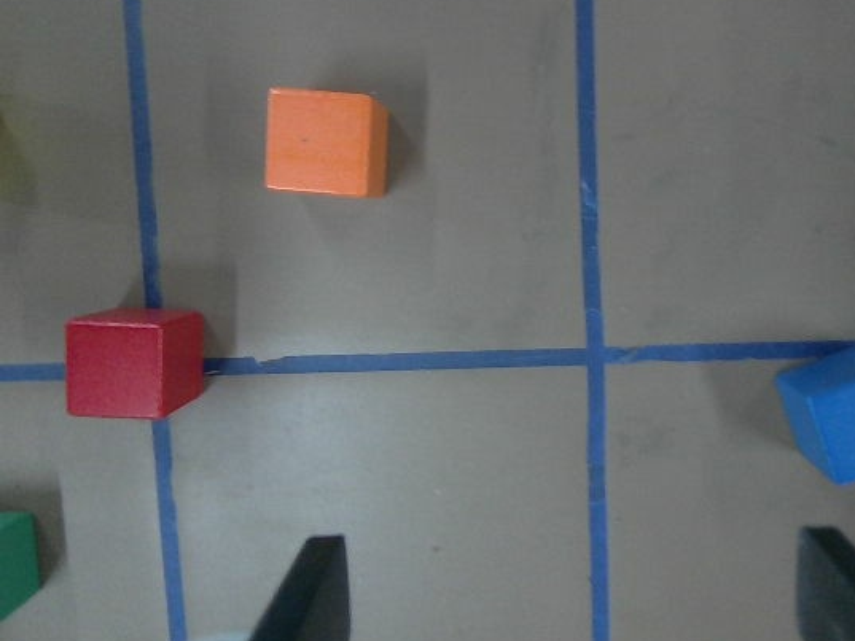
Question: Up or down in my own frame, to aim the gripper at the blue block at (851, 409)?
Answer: down

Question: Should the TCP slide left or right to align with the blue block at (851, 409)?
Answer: right

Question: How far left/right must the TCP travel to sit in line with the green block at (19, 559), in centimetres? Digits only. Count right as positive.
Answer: -28.8

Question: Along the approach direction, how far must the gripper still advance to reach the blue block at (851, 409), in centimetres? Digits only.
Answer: 20.2

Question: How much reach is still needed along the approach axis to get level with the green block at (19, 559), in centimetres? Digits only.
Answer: 23.7

